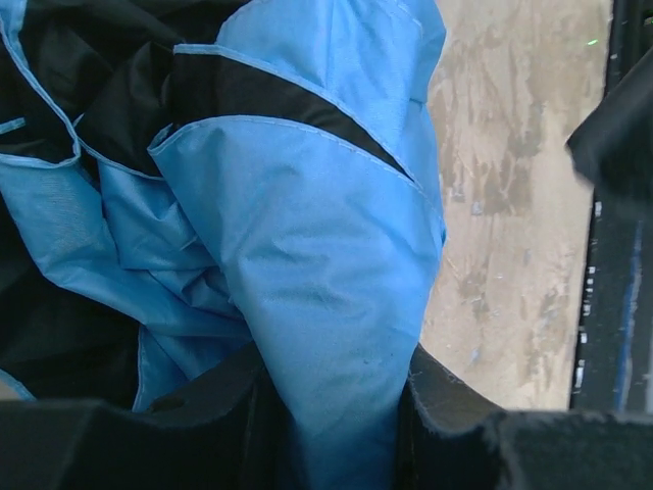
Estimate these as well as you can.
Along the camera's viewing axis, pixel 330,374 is 0.081 metres out.
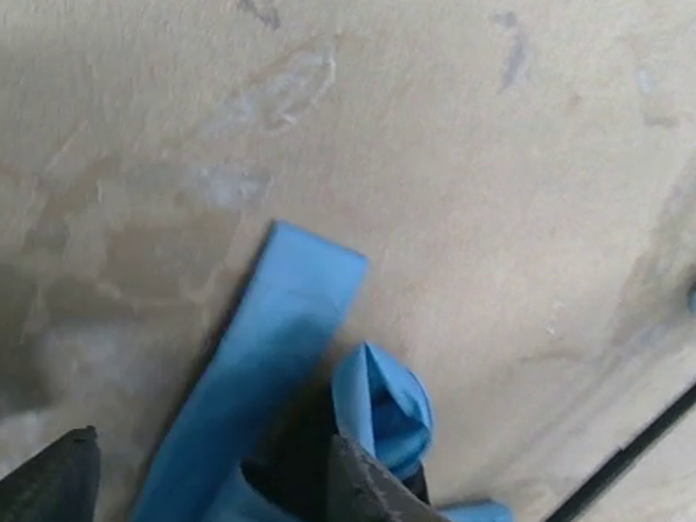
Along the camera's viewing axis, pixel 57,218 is 0.133 metres out.
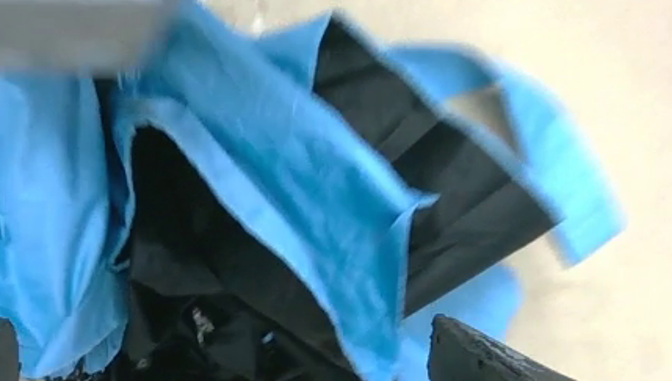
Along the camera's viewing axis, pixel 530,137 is 0.316 metres out.
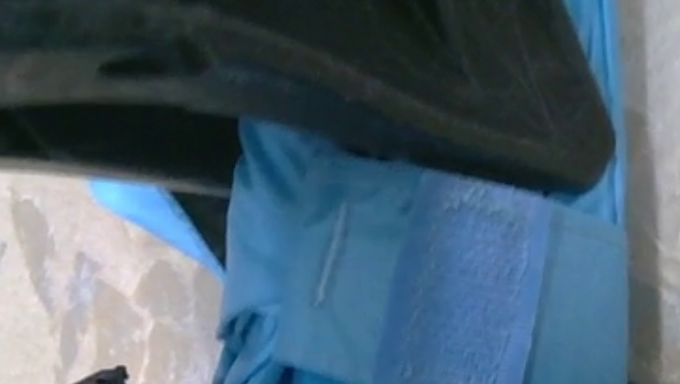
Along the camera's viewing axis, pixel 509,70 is 0.106 metres out.
